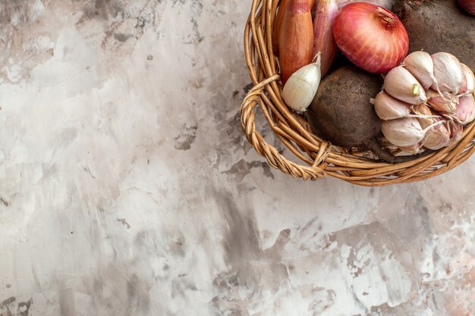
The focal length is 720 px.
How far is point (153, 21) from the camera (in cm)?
55.1
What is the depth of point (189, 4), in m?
0.554
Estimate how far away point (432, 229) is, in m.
0.561
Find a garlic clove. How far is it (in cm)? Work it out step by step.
Pixel: (303, 86)
Opposite edges: (290, 107), (319, 54)
Size in pixels = √((319 − 290)² + (107 − 54)²) = 60 px
True size ≈ 3.8 cm
Depth = focal length × true size ÷ size in pixels = 720 × 3.8 ÷ 60 = 45.6 cm
